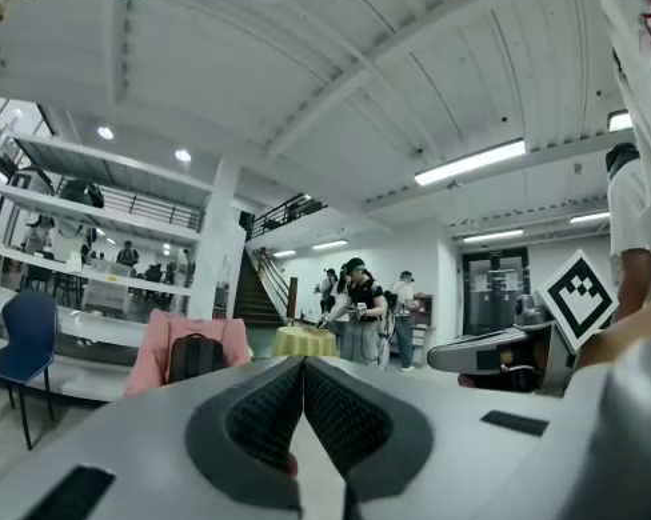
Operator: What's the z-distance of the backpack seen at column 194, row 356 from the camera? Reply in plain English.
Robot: Depth: 2.9 ft.
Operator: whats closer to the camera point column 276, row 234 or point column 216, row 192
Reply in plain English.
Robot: Point column 216, row 192 is nearer.
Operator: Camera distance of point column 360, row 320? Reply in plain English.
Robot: 6.5 ft from the camera.
